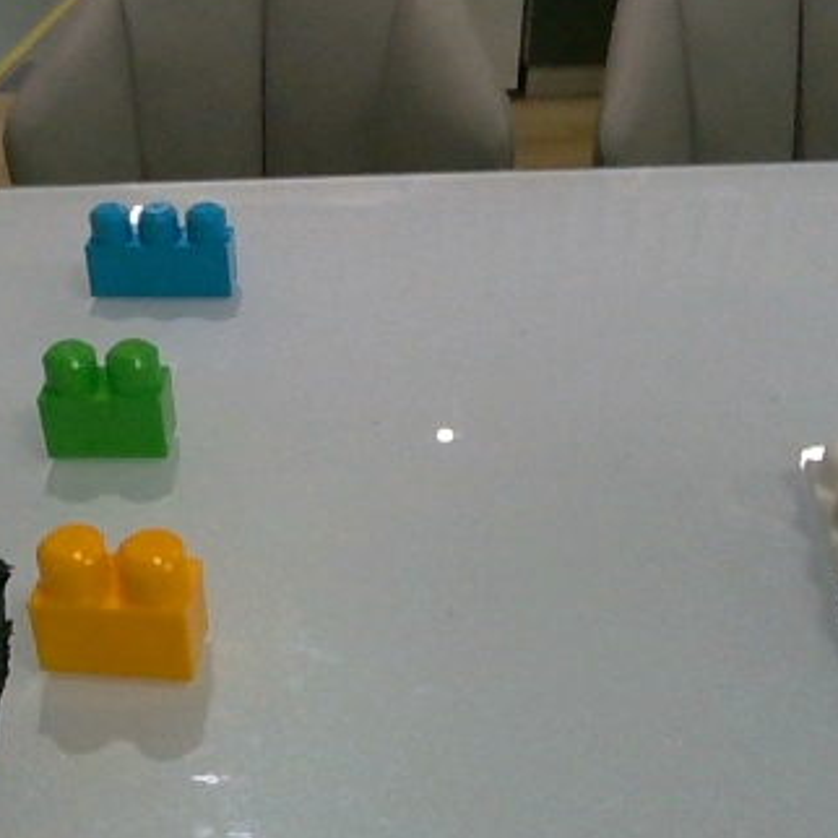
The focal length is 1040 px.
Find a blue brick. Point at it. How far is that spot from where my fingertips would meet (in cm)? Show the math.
Where the fingertips would meet: at (397, 551), depth ≈ 10.2 cm
Blue brick: at (154, 258), depth ≈ 69.6 cm
Ahead = object depth − fingertip depth = 69.6 − 10.2 = 59.4 cm
Right of the fingertips ≈ -11.0 cm
Down from the fingertips ≈ -7.0 cm
Distance = √(ahead² + right² + down²) = √(59.4² + (-11.0)² + (-7.0)²) = 60.8 cm
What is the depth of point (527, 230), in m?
0.80
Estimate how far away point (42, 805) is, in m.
0.37
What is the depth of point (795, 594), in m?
0.45
